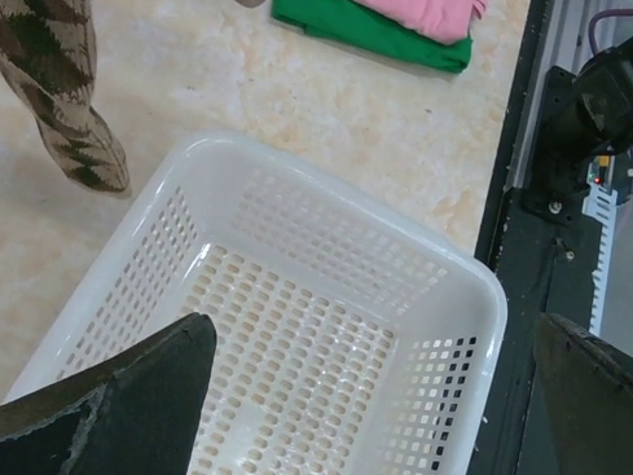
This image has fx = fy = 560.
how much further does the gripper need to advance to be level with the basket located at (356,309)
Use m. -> 0.198 meters.
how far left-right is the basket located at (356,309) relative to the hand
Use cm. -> Left by 1.3 centimeters.
